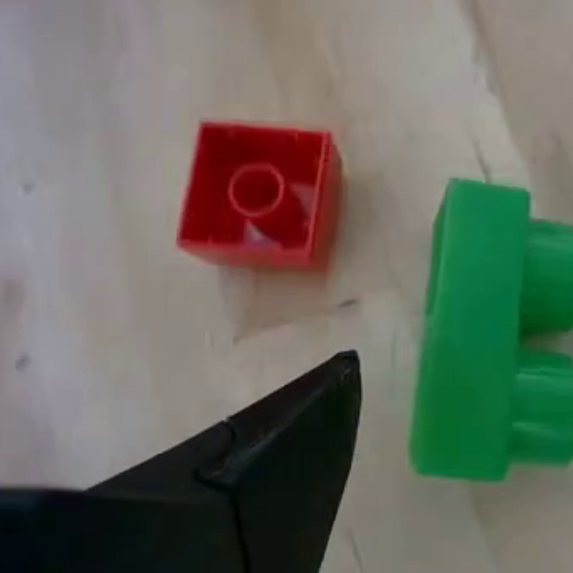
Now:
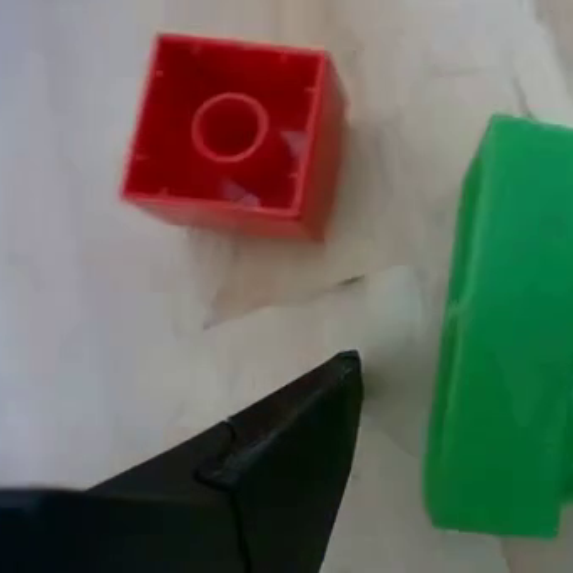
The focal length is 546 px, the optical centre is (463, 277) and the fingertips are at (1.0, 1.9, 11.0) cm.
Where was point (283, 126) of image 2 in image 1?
[297, 188]
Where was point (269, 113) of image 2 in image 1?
[286, 178]
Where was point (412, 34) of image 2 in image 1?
[393, 109]
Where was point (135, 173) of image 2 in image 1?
[186, 226]
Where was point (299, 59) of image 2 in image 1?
[308, 138]
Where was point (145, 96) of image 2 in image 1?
[193, 168]
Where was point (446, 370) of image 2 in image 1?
[423, 365]
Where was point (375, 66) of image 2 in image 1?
[363, 134]
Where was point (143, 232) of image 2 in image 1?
[186, 271]
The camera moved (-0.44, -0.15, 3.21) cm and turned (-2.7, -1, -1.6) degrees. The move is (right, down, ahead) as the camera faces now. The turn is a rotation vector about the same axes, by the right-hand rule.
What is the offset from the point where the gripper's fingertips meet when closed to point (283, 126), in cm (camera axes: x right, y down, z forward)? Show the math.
In image 1: (297, 188)
Lens distortion: small
With the camera's turn undone = (297, 188) rotated by (2.7, 1, 1.6) degrees = (309, 157)
Parallax in y = 157 − 126 = 31 px
Pixels from centre = 157 − 277 = -120 px
Depth = (focal length × move down − pixels from centre × move ahead) ÷ parallax = (546 × (-0.15) − (-120) × 3.21) ÷ 31 = (-81.9 − (-385.2)) ÷ 31 = 303.3 ÷ 31 = 9.8 cm
Right of the camera = (x − centre x) × depth ÷ focal length = (283 − 463) × 9.8 ÷ 546 = -3.2 cm
Down from the camera = (y − centre y) × depth ÷ focal length = (126 − 277) × 9.8 ÷ 546 = -2.7 cm
From the fingertips = (right, down, depth) − fingertips = (-3.2, -2.7, 9.8) − (1.0, 1.9, 11.0) = (-4.2, -4.6, -1.2) cm
If I closed now, would that point be between the fingertips? no
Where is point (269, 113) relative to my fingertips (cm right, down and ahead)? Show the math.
In image 1: (286, 178)
Lens distortion: small
With the camera's turn undone = (286, 178) rotated by (2.7, 1, 1.6) degrees = (298, 147)
Parallax in y = 147 − 113 = 34 px
Pixels from centre = 147 − 277 = -130 px
Depth = (focal length × move down − pixels from centre × move ahead) ÷ parallax = (546 × (-0.15) − (-130) × 3.21) ÷ 34 = (-81.9 − (-417.3)) ÷ 34 = 335.4 ÷ 34 = 9.9 cm
Right of the camera = (x − centre x) × depth ÷ focal length = (269 − 463) × 9.9 ÷ 546 = -3.5 cm
Down from the camera = (y − centre y) × depth ÷ focal length = (113 − 277) × 9.9 ÷ 546 = -3.0 cm
From the fingertips = (right, down, depth) − fingertips = (-3.5, -3.0, 9.9) − (1.0, 1.9, 11.0) = (-4.5, -4.9, -1.1) cm
If I closed now, would that point be between the fingertips? no
